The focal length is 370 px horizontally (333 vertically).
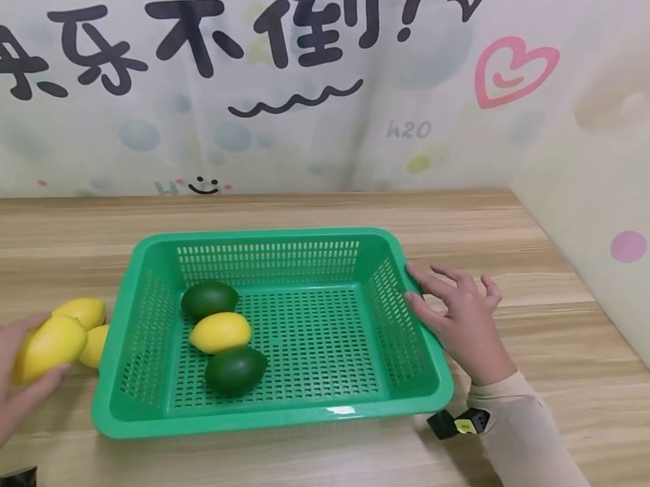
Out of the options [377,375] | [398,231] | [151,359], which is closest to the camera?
[151,359]

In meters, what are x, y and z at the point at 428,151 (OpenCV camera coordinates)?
(0.191, -0.190, 0.698)

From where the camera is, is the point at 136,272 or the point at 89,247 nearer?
the point at 136,272

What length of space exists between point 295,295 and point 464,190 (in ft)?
1.530

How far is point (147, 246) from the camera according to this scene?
44.4cm

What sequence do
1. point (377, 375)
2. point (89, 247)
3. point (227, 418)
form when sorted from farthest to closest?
1. point (89, 247)
2. point (377, 375)
3. point (227, 418)

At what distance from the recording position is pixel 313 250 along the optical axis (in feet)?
1.817

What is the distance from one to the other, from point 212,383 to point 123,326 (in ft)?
0.402

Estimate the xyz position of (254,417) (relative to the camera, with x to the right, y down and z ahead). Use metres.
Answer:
(-0.067, 0.182, 0.339)

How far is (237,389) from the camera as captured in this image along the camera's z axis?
420 mm

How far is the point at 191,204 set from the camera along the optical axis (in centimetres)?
68.0

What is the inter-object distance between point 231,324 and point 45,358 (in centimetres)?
19.1

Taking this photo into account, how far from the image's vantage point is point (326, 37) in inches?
18.70

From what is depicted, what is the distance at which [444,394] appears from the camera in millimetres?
363

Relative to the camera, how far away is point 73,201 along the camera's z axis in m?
0.649

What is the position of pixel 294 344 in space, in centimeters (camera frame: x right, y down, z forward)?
(-4.1, 15.0, 48.9)

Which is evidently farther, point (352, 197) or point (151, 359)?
point (352, 197)

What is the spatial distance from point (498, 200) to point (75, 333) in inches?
30.42

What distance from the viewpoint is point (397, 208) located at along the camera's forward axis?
73.7cm

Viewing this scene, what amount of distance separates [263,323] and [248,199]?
304mm

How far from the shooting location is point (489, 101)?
0.634 metres

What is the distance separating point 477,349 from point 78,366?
46.2cm

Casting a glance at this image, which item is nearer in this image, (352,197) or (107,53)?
(107,53)
